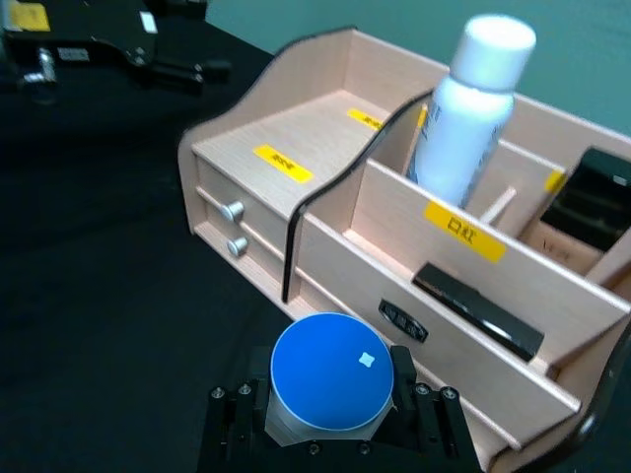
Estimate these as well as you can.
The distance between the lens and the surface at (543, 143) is 27 centimetres.
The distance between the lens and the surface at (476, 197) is 27 centimetres.
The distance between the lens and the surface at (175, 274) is 30 centimetres.
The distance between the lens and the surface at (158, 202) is 35 centimetres.
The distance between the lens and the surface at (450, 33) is 44 centimetres.
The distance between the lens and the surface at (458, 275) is 24 centimetres.
